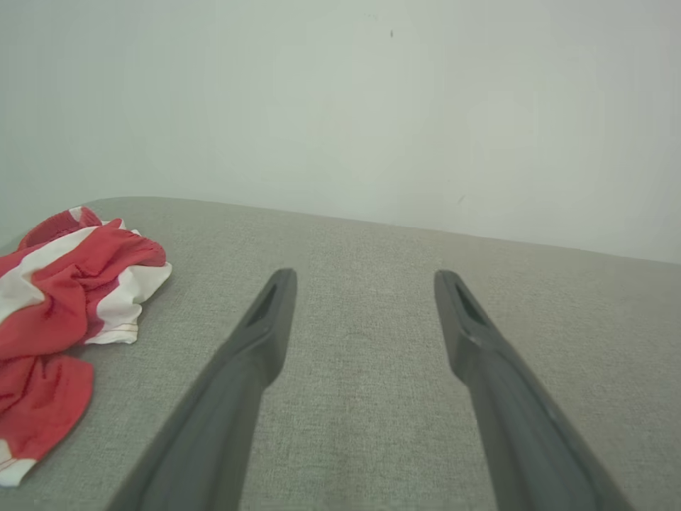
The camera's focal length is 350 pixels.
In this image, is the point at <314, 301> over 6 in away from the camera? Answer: yep
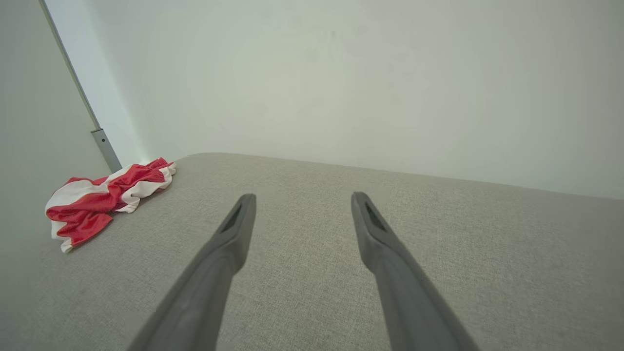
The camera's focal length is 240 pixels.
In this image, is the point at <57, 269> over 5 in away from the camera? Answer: yep
